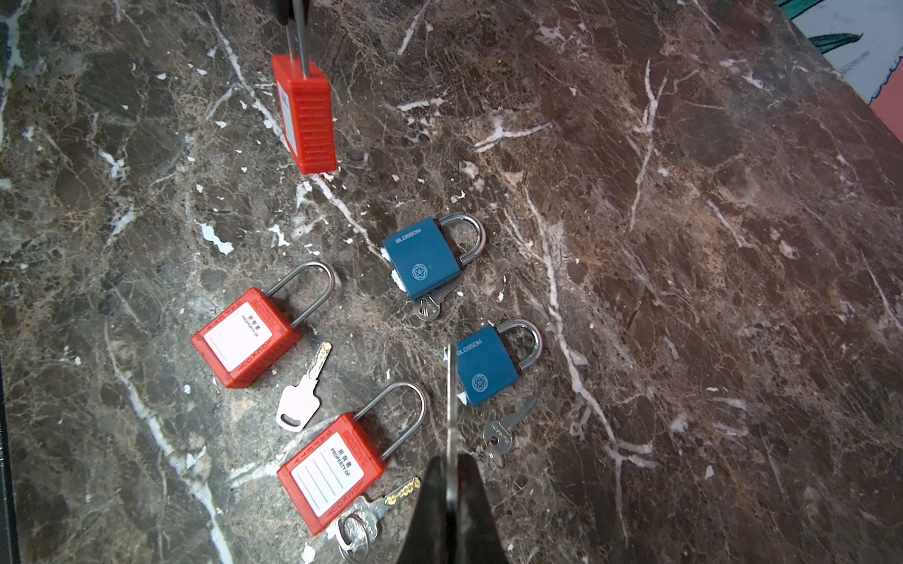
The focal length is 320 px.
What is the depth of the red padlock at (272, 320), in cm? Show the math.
Physical size ≈ 4.2 cm
Edge pixels: (247, 290), (293, 345)
Size in the image = √((293 - 247)² + (345 - 290)²) = 72 px
Depth = focal length × physical size / size in the image = 320 × 4.2 / 72 = 18.7 cm
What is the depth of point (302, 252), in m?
0.23
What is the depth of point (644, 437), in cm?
20.8
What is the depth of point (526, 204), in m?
0.25
